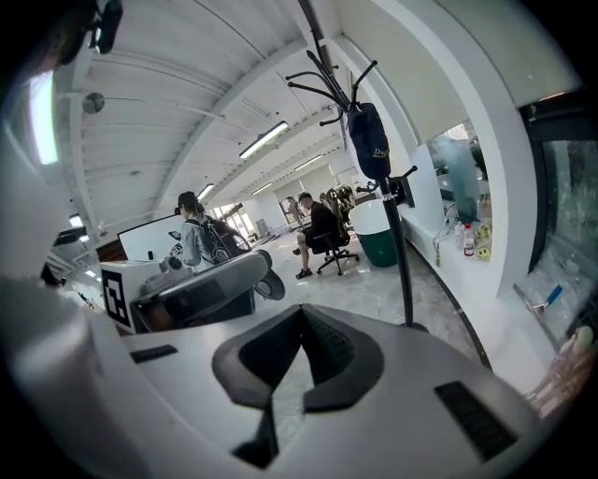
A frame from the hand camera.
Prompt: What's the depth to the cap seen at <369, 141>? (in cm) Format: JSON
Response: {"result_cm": 38.9}

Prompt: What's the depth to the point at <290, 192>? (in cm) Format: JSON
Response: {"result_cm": 470.1}

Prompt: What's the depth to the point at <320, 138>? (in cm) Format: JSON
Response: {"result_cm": 392.8}

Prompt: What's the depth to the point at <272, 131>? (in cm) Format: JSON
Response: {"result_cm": 220.4}

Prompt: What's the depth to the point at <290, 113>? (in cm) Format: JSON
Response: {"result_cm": 232.0}

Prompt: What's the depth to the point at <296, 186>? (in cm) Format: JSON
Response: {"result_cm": 462.9}

